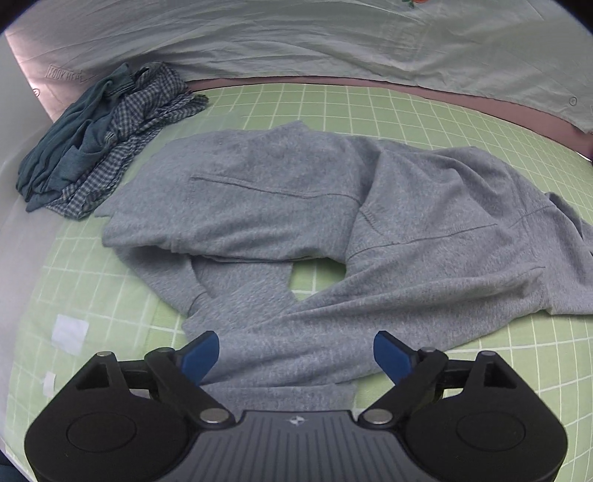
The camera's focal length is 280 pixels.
**Would you say the green grid mat at (482, 122) or the grey hooded sweatshirt at (297, 208) is farther from the camera? Reply in plain English.**
I think the green grid mat.

**Let me know the depth of point (258, 69). (in millimeters) Reply in plain English.**
It's 414mm away.

**Give me the range from the camera to point (347, 48). (in millimeters) Reply in plain English.**
It's 365mm away.

**Give me the direct distance from the grey hooded sweatshirt at (297, 208) to the green grid mat at (482, 122). (in millimeters) Reply in plain English.**
421mm or so.

**Compare point (277, 45) with point (281, 301): which one is closer to the camera? Reply in plain English.**
point (281, 301)

**How far away from the viewer does point (238, 400) sit, in millimeters? Reply in plain English.**
About 177mm.

**Q: distance between point (206, 250) and point (347, 48), in millimeters? Reply in plain English.**
roughly 432mm

**For point (206, 250) and point (58, 232), which is farther from the camera? Reply in plain English.**
Point (58, 232), I'd say.

